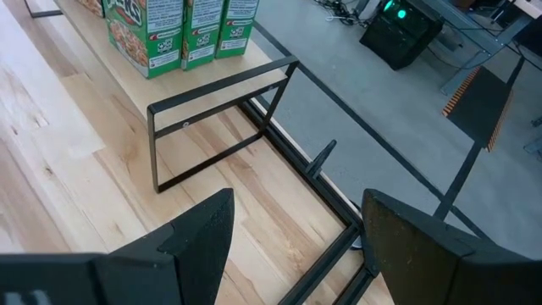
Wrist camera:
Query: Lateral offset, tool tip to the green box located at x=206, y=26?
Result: 85 millimetres to the left
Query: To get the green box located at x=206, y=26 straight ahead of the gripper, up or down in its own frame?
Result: up
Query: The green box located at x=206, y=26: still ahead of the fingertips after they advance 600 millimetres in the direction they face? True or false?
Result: false
